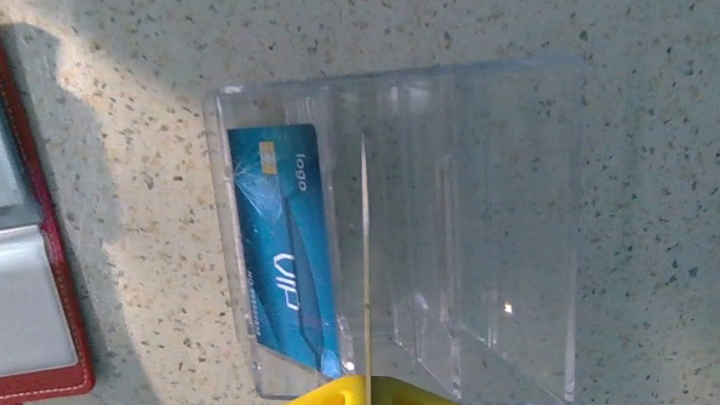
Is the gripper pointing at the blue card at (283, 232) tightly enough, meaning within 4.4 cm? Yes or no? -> Yes
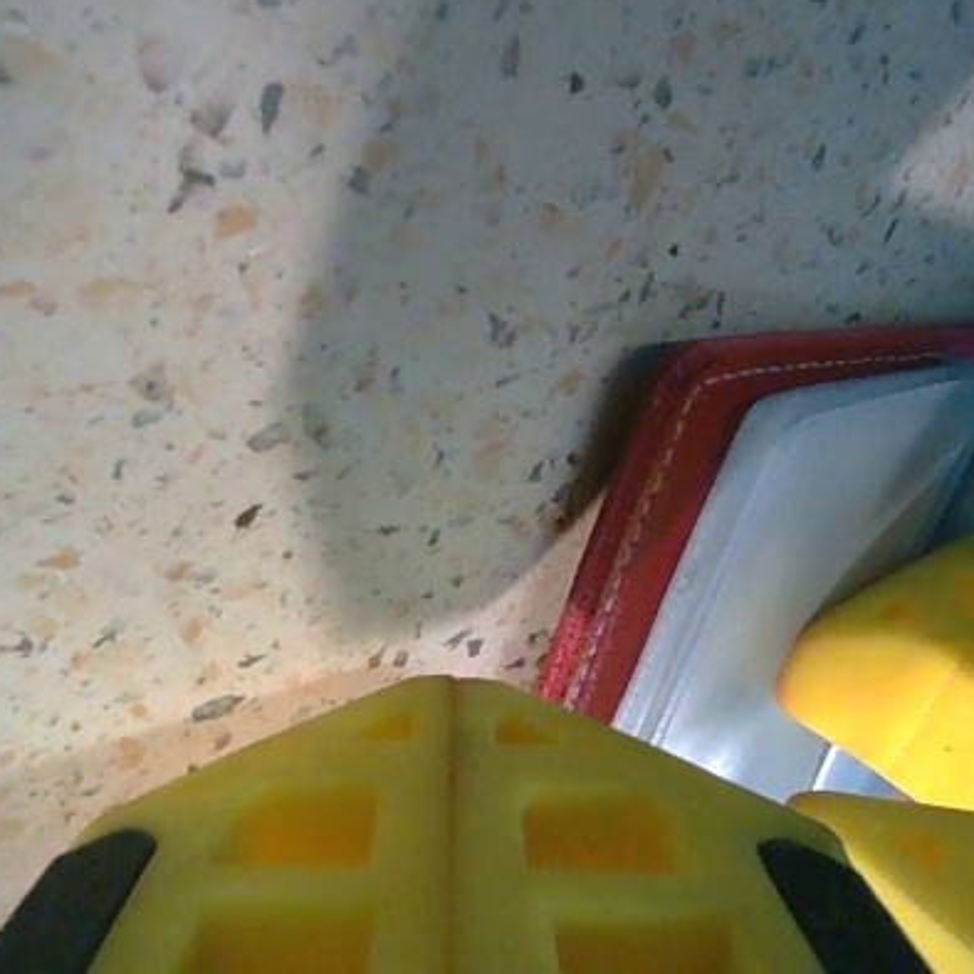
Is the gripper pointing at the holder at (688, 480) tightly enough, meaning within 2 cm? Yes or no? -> No
